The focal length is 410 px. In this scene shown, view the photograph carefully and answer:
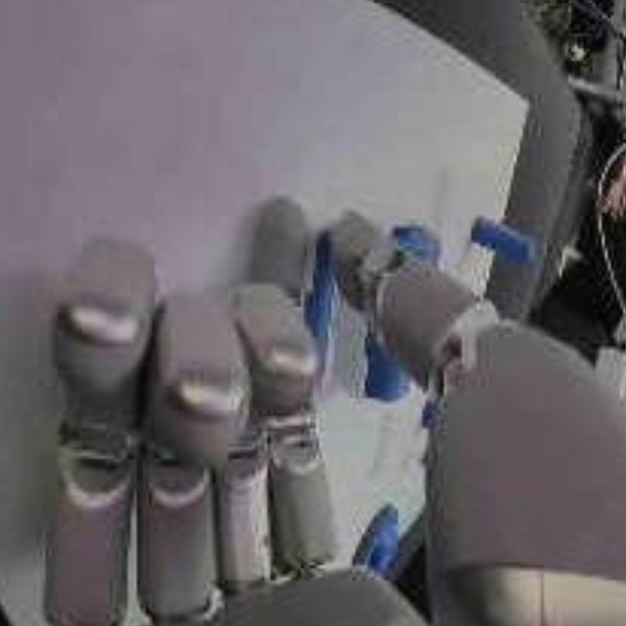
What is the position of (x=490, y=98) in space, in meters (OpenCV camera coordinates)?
(0.116, -0.115, 0.242)

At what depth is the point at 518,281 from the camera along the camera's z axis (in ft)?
1.616

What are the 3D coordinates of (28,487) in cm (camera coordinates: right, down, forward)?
(-7.8, 3.7, 9.2)

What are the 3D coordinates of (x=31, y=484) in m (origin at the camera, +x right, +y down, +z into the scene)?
(-0.077, 0.036, 0.093)

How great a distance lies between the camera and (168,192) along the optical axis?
0.103 m

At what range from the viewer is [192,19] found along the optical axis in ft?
0.299

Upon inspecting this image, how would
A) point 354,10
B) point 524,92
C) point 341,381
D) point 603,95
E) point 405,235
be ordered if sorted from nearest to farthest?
point 354,10 → point 405,235 → point 341,381 → point 524,92 → point 603,95

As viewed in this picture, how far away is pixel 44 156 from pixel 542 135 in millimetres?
453

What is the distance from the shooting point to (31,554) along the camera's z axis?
9.6cm

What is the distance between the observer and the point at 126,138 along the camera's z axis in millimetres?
89

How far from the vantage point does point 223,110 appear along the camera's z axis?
107 mm

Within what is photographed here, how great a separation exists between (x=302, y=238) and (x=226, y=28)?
6.5 cm

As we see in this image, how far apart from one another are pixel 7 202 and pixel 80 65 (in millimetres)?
28

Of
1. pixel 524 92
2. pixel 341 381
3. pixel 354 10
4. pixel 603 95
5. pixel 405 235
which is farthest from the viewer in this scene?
pixel 603 95

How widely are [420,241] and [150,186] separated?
108 mm

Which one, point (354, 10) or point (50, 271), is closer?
point (50, 271)

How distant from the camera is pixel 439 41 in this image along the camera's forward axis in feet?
0.578

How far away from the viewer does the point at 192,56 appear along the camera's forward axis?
95 mm

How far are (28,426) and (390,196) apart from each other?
0.514 ft

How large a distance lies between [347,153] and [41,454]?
0.130 metres

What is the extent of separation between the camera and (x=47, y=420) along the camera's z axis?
9.3 cm

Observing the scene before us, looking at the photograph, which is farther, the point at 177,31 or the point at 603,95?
the point at 603,95

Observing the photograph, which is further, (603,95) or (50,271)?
(603,95)
